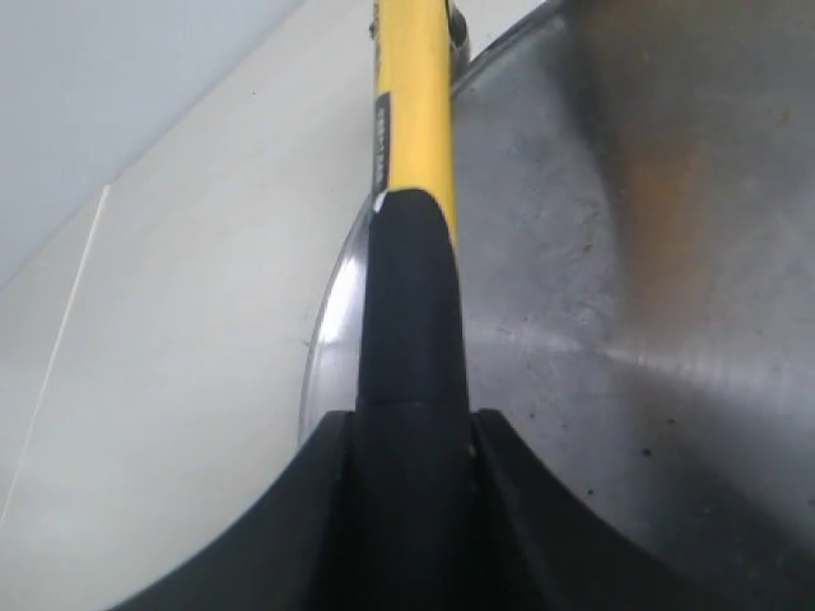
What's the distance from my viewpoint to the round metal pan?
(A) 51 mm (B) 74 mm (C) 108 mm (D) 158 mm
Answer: (D)
